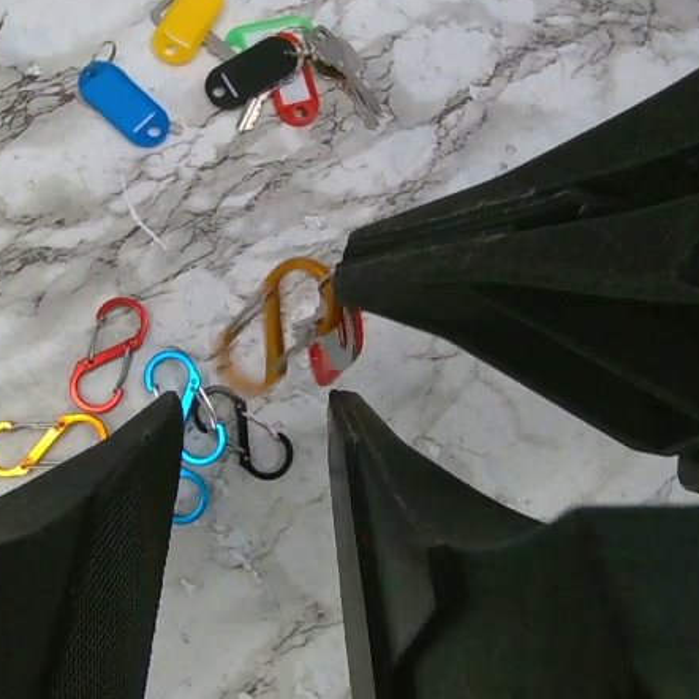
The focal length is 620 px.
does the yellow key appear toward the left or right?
Left.

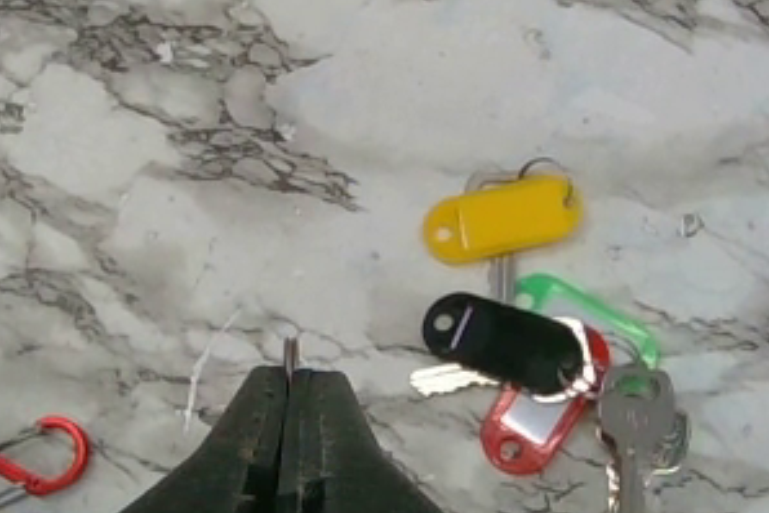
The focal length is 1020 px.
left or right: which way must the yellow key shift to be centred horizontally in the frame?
Left.

